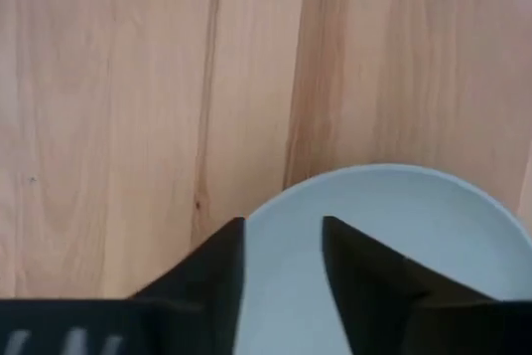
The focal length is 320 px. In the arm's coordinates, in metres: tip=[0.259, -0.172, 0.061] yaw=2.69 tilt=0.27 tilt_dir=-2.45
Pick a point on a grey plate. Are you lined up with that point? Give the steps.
Grey plate: pixel (411, 205)
Spot straight below the gripper: (261, 207)
Error right in the picture ≈ 0.084 m
Error up in the picture ≈ -0.003 m
Picture right, in the arm's axes = (cos(yaw), sin(yaw)) = (cos(2.69), sin(2.69)) = (-0.900, 0.436)
Picture up, in the arm's axes = (-sin(yaw), cos(yaw)) = (-0.436, -0.900)
Move = error right · picture right + error up · picture up = 0.084 · (-0.900, 0.436) + (-0.003) · (-0.436, -0.900) = (-0.074, 0.039) m
Target = tip + move = (0.259, -0.172) + (-0.074, 0.039) = (0.185, -0.133) m
Distance to move = √((-0.074)² + 0.039²) = 0.084 m
Lined up (within 0.02 m)? 0.084 ≥ 0.02, so no
